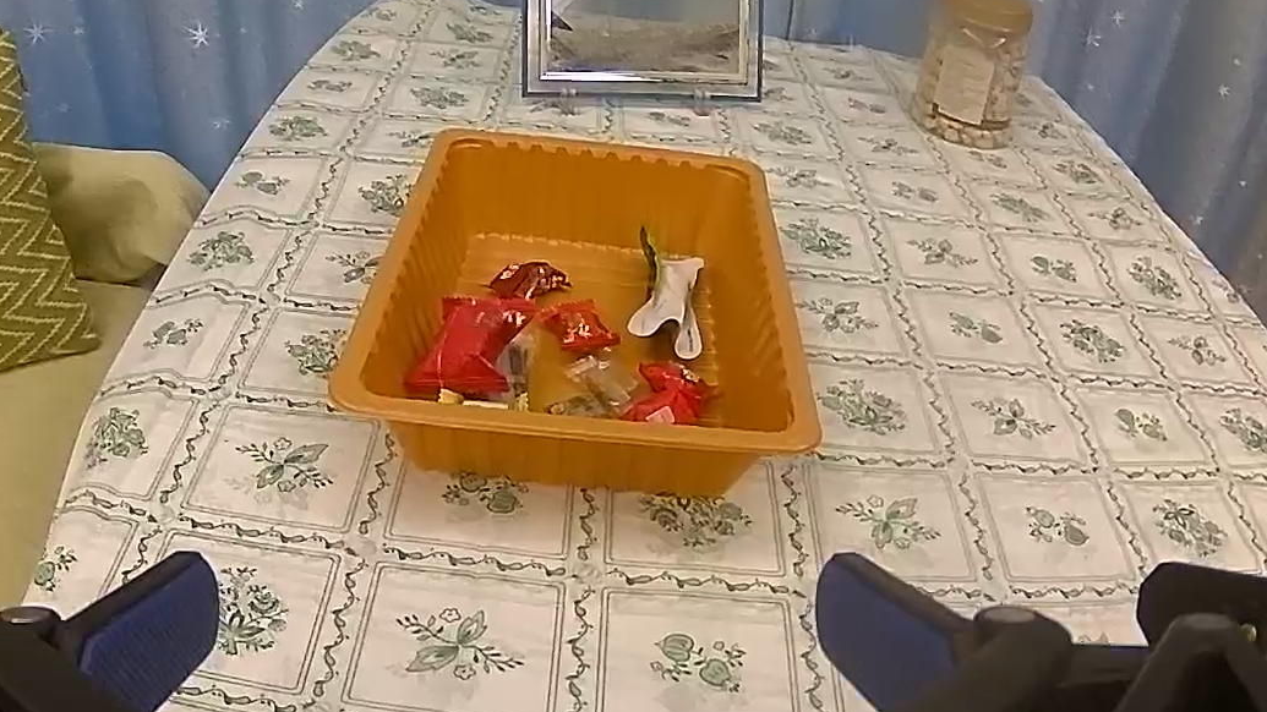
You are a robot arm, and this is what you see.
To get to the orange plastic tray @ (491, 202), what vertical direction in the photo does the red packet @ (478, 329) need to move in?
Up.
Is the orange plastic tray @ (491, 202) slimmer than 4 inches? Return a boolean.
False
